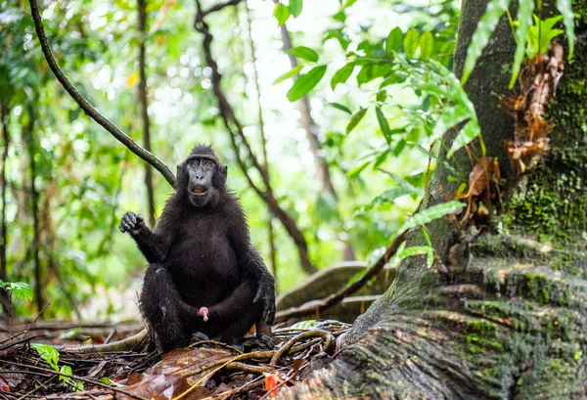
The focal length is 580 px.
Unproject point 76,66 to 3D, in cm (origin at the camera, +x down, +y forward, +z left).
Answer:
(-217, 938, 350)

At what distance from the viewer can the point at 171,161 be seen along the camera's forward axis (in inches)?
527

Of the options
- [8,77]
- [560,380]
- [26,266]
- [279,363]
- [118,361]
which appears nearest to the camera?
[560,380]

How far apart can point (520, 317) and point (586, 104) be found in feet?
3.01

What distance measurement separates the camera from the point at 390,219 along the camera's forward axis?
10.7 meters

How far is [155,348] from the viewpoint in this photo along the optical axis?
15.4 ft

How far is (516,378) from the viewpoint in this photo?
2215 millimetres

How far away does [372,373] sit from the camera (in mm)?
2412

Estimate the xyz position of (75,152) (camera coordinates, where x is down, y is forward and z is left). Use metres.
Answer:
(-0.92, 11.12, 4.18)

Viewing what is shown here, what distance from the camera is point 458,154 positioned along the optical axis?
106 inches

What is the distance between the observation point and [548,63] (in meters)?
2.26

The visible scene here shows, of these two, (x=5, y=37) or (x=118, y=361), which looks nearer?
(x=118, y=361)

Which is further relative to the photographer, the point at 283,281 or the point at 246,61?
the point at 283,281

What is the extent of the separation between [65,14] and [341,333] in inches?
270

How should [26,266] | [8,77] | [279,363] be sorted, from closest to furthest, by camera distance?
1. [279,363]
2. [8,77]
3. [26,266]

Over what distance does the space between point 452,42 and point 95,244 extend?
1373 centimetres

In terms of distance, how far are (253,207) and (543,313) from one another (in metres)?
13.1

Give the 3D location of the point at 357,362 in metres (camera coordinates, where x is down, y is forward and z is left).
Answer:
(0.70, 2.50, -0.28)

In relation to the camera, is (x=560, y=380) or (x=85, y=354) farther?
(x=85, y=354)

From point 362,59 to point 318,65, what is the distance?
276 millimetres

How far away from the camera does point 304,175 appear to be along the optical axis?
1753 centimetres

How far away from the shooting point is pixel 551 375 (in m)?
2.17

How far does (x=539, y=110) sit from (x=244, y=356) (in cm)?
208
